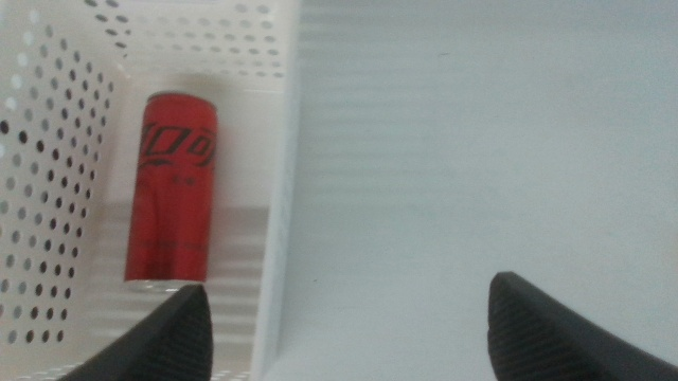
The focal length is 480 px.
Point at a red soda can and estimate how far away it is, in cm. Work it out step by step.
Position in the image: (170, 191)
Opposite edges: (165, 280), (181, 93)
Size in the image = √((181 - 165)² + (280 - 93)²) = 188 px
True size ≈ 13.1 cm
Depth = focal length × true size / size in the image = 480 × 13.1 / 188 = 33.4 cm
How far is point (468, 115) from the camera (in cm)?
42.7
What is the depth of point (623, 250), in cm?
38.5
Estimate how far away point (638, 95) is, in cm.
42.6
